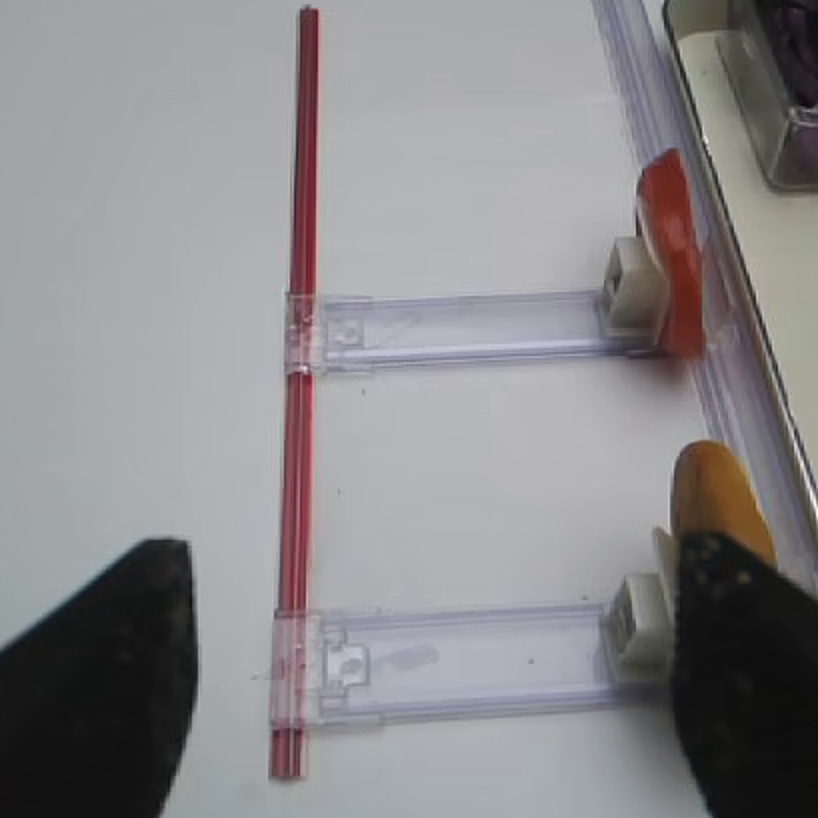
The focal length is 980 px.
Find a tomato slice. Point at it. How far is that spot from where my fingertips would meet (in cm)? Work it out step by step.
Where the fingertips would meet: pixel (437, 603), depth ≈ 12.1 cm
Tomato slice: pixel (669, 229), depth ≈ 36.6 cm
Ahead = object depth - fingertip depth = 36.6 - 12.1 = 24.5 cm
Right of the fingertips ≈ 8.9 cm
Down from the fingertips ≈ -8.3 cm
Straight-line distance = √(ahead² + right² + down²) = √(24.5² + 8.9² + (-8.3)²) = 27.4 cm
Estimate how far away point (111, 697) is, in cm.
9.2
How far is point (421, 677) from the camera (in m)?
0.33
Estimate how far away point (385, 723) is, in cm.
32.4
